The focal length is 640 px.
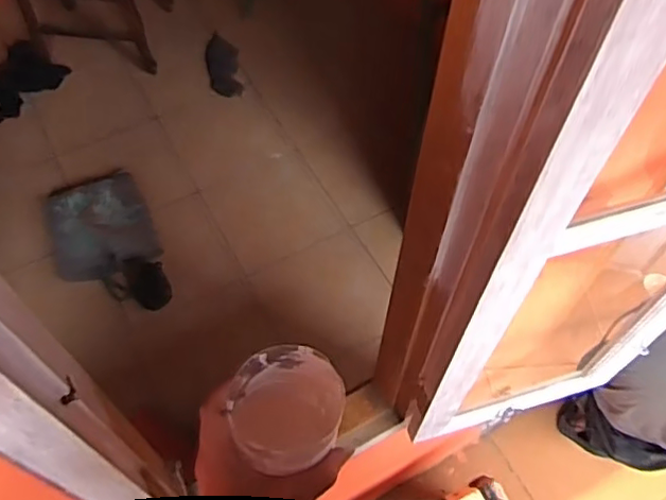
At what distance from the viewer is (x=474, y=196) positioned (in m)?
0.584

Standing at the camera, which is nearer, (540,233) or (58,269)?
(540,233)

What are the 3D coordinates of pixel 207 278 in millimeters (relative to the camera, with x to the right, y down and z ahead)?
(-415, 95, 2107)

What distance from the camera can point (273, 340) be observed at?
2.152 metres

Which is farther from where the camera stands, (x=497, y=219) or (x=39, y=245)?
(x=39, y=245)

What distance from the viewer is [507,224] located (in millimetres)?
551

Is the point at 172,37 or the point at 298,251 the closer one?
the point at 298,251

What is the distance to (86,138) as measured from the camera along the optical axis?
2438mm

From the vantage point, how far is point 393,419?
118.7 centimetres

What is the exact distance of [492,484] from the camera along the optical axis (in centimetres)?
148.3

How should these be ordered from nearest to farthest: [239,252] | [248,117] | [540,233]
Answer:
1. [540,233]
2. [239,252]
3. [248,117]

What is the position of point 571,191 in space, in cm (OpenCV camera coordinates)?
(19.3, -4.7, 51.8)

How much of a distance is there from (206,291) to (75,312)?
1.339 ft

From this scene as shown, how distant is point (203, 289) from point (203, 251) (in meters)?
0.127

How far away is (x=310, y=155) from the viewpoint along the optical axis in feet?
7.725

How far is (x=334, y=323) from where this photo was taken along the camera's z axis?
7.046 feet

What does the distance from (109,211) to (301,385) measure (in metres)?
1.775

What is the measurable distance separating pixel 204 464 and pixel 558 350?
1353 millimetres

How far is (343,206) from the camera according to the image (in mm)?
2302

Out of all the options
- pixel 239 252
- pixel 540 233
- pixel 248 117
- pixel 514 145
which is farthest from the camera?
pixel 248 117

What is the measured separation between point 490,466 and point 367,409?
0.897m

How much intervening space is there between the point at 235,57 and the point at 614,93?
7.415 ft

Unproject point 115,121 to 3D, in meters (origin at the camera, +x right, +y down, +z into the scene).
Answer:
(-0.837, -0.493, 2.448)
